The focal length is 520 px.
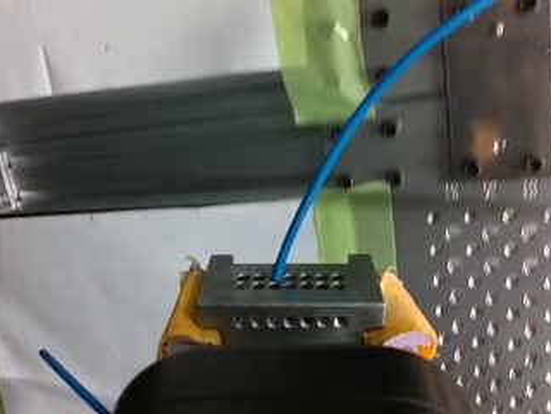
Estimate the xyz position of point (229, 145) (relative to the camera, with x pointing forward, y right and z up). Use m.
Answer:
(0.351, -0.031, 0.041)

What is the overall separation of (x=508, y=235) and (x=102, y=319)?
0.33 m

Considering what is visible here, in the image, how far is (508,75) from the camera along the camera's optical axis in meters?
0.27

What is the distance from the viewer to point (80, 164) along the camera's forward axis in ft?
1.35

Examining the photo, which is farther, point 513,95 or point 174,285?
point 174,285

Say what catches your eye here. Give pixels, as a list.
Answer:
- connector (293,299)
- blue cable (319,185)

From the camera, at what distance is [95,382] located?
0.47 m

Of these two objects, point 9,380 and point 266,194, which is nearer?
point 266,194

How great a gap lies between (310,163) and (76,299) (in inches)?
9.94

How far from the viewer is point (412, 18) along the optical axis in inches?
10.92

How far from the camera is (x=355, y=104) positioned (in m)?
0.30

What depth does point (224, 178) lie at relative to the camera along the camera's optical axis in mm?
361

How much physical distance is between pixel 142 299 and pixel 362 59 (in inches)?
9.96

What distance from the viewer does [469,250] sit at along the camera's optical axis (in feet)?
0.98

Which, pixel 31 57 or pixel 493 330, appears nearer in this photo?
pixel 493 330

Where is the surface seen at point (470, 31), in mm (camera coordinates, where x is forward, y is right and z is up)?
(265, 99, 88)

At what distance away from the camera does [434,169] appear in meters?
0.29

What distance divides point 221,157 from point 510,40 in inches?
7.42
